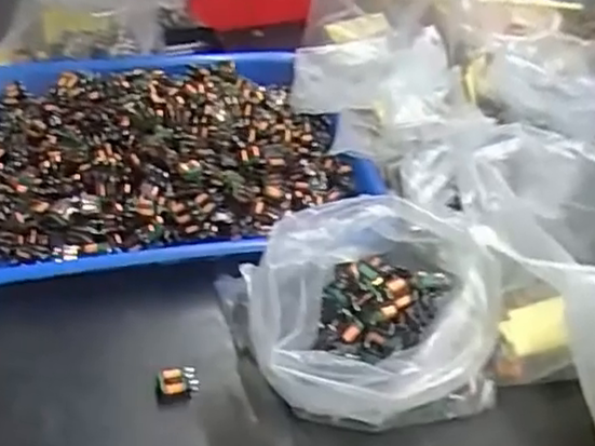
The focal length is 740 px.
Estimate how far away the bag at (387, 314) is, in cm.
45.5
